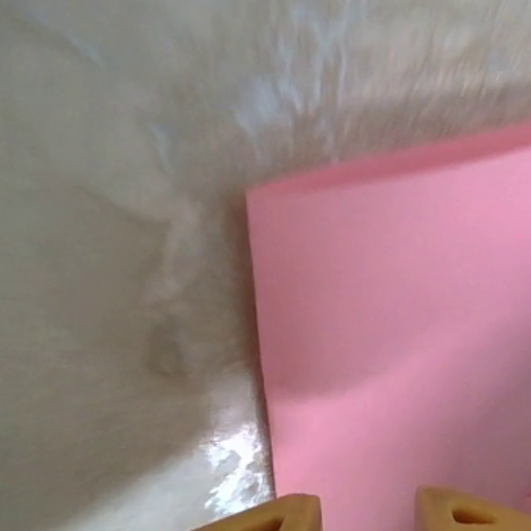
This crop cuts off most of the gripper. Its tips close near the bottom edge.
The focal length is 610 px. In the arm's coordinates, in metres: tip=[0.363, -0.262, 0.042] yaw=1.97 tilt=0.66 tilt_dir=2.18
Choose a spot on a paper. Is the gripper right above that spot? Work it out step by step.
Paper: at (442, 313)
Going straight down, the gripper lands at: (285, 446)
Gap right in the picture ≈ 0.037 m
Gap up in the picture ≈ 0.018 m
Picture right, in the arm's axes = (cos(yaw), sin(yaw)) = (cos(1.97), sin(1.97)) = (-0.389, 0.921)
Picture up, in the arm's axes = (-sin(yaw), cos(yaw)) = (-0.921, -0.389)
Move = gap right × picture right + gap up × picture up = 0.037 × (-0.389, 0.921) + 0.018 × (-0.921, -0.389) = (-0.031, 0.027) m
Goal = tip + move = (0.363, -0.262) + (-0.031, 0.027) = (0.332, -0.235) m
Distance to move = √((-0.031)² + 0.027²) = 0.041 m
Lined up (within 0.02 m)? 0.041 ≥ 0.02, so no
